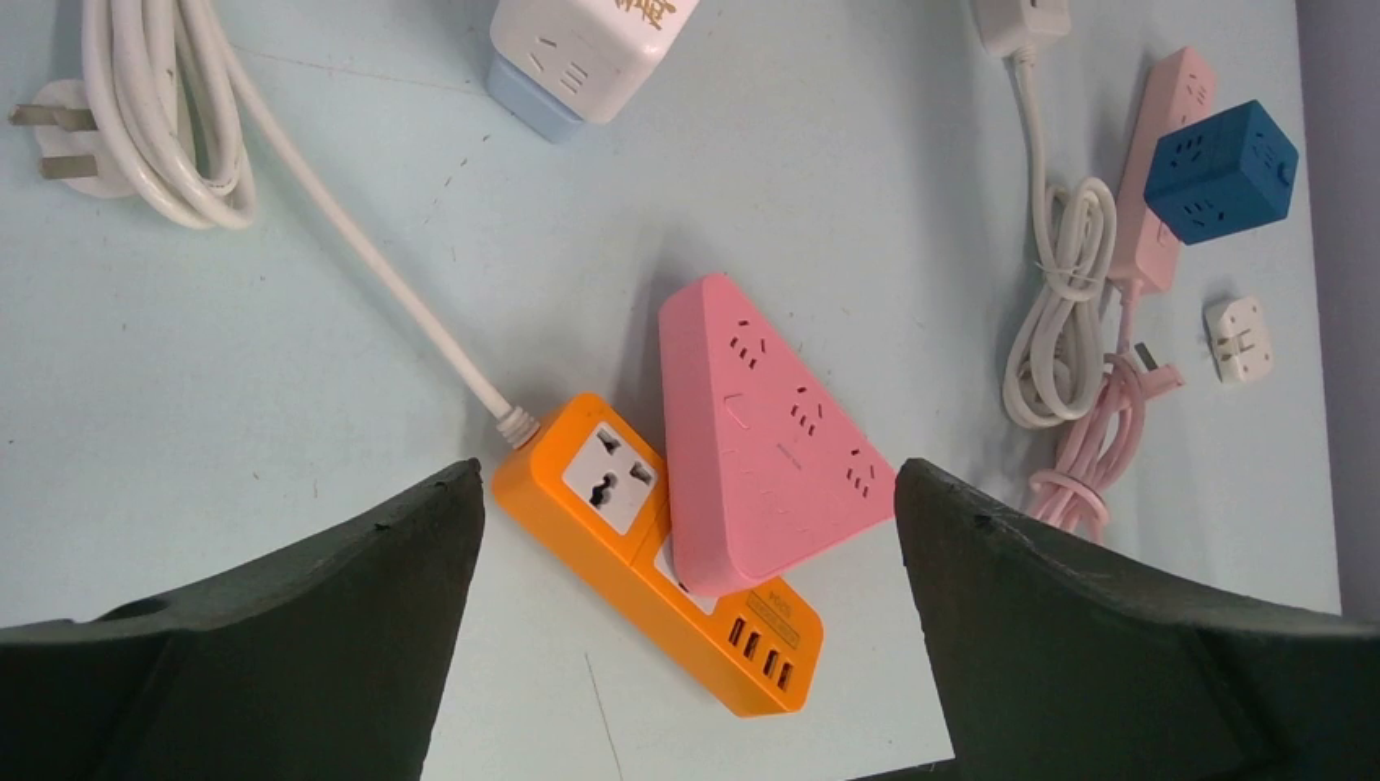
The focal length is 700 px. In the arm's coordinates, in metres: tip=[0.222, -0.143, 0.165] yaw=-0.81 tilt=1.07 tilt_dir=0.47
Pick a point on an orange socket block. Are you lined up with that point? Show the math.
Orange socket block: pixel (744, 638)
Going straight down, the gripper lands at: (542, 481)
Gap right in the image ~ 0.086 m
Gap up in the image ~ -0.064 m
Image right, in the arm's axes = (cos(yaw), sin(yaw)) = (cos(-0.81), sin(-0.81)) = (0.689, -0.724)
Image up, in the arm's axes = (-sin(yaw), cos(yaw)) = (0.724, 0.689)
Move = gap right * image right + gap up * image up = 0.086 * (0.689, -0.724) + (-0.064) * (0.724, 0.689) = (0.013, -0.106) m
Goal = tip + move = (0.222, -0.143) + (0.013, -0.106) = (0.235, -0.249) m
Distance to move = sqrt(0.013**2 + (-0.106)**2) = 0.107 m
Lined up (within 0.02 m)? 0.107 >= 0.02, so no
